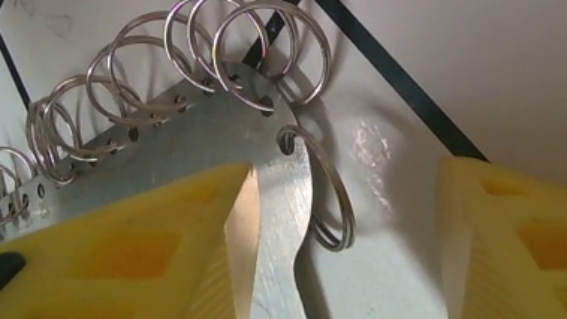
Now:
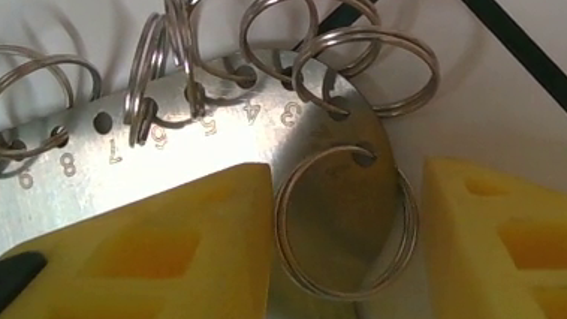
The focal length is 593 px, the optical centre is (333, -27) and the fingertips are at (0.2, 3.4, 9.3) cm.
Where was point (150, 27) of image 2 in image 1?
[158, 57]
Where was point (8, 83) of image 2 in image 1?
[87, 103]
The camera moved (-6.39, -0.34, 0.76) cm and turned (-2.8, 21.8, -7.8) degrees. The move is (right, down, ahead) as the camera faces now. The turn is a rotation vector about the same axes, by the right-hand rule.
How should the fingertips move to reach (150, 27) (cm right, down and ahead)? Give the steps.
Same point in image 1: (158, 57)
Lens distortion: small
With the camera's turn undone = (158, 57) rotated by (2.8, -21.8, 7.8) degrees = (-143, -5)
Shift in x = -143 - 150 = -293 px
Pixels from centre = -143 - 333 = -476 px
Depth = (focal length · move right - pixels from centre · move ahead) / shift = (593 · (-6.39) - (-476) · 0.76) / (-293) = (-3789.27 - (-361.76)) / (-293) = -3427.51 / (-293) = 11.7 cm
Right of the camera = (x - centre x) · depth / focal length = (150 - 333) · 11.7 / 593 = -3.6 cm
Down from the camera = (y - centre y) · depth / focal length = (27 - (-27)) · 11.7 / 593 = 1.1 cm
From the fingertips = (right, down, depth) - fingertips = (-3.6, 1.1, 11.7) - (0.2, 3.4, 9.3) = (-3.8, -2.3, 2.4) cm
Between the fingers? no
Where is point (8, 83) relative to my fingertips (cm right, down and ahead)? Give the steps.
Same point in image 1: (87, 103)
Lens distortion: small
With the camera's turn undone = (87, 103) rotated by (2.8, -21.8, 7.8) degrees = (-261, 44)
Shift in x = -261 - 8 = -269 px
Pixels from centre = -261 - 333 = -594 px
Depth = (focal length · move right - pixels from centre · move ahead) / shift = (593 · (-6.39) - (-594) · 0.76) / (-269) = (-3789.27 - (-451.44)) / (-269) = -3337.83 / (-269) = 12.4 cm
Right of the camera = (x - centre x) · depth / focal length = (8 - 333) · 12.4 / 593 = -6.8 cm
Down from the camera = (y - centre y) · depth / focal length = (83 - (-27)) · 12.4 / 593 = 2.3 cm
From the fingertips = (right, down, depth) - fingertips = (-6.8, 2.3, 12.4) - (0.2, 3.4, 9.3) = (-7.0, -1.1, 3.1) cm
Between the fingers? no
